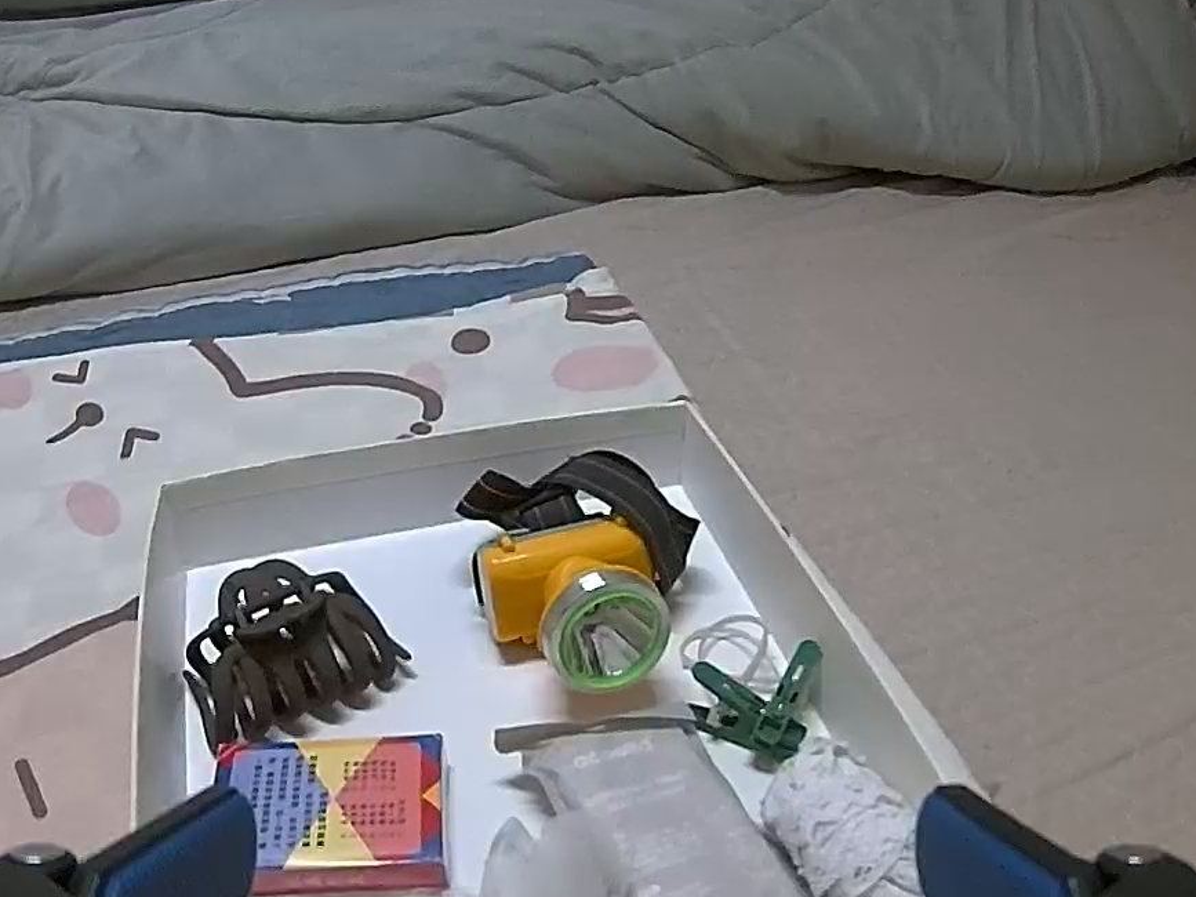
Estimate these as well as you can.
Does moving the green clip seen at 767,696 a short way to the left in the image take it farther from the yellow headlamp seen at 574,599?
No.
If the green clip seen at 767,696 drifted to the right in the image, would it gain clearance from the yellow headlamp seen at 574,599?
Yes.
